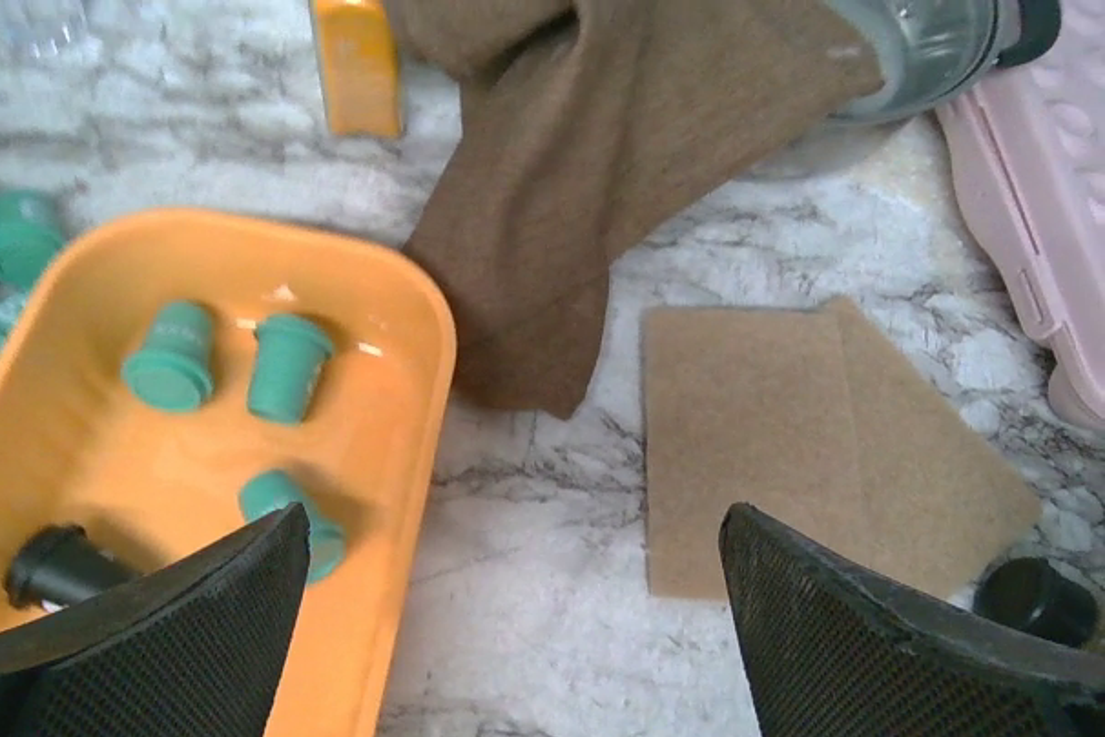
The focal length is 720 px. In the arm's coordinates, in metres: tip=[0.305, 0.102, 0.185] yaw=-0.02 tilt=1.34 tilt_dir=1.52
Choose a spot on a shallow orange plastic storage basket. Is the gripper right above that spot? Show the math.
Shallow orange plastic storage basket: at (57, 446)
Going straight down, the gripper lands at: (472, 663)
Error right in the picture ≈ -0.173 m
Error up in the picture ≈ 0.078 m
Picture right, in the arm's axes = (cos(yaw), sin(yaw)) = (cos(-0.02), sin(-0.02)) = (1.000, -0.020)
Picture up, in the arm's axes = (-sin(yaw), cos(yaw)) = (0.020, 1.000)
Move = error right × picture right + error up × picture up = -0.173 × (1.000, -0.020) + 0.078 × (0.020, 1.000) = (-0.171, 0.081) m
New position = tip + move = (0.305, 0.102) + (-0.171, 0.081) = (0.134, 0.183) m
Distance to move = √((-0.171)² + 0.081²) = 0.189 m
Lined up (within 0.02 m)? 0.189 ≥ 0.02, so no
